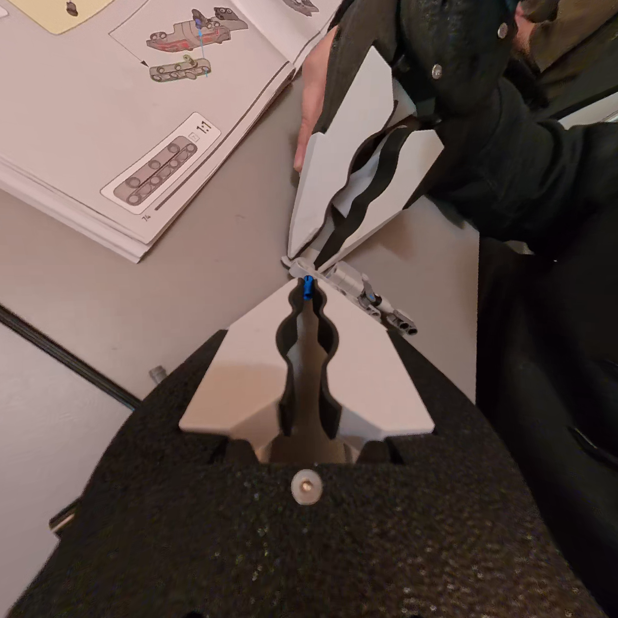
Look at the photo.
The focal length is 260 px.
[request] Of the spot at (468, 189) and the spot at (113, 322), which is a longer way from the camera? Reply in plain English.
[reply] The spot at (468, 189), it's more distant.
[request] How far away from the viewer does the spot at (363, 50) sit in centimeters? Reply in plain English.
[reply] Looks like 11.5 cm.
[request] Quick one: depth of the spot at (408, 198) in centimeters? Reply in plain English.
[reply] Maybe 15.5 cm.
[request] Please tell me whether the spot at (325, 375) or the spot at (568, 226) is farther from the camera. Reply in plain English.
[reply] Looks like the spot at (568, 226).
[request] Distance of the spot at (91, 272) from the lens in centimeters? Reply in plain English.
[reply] It's 10.8 cm away.
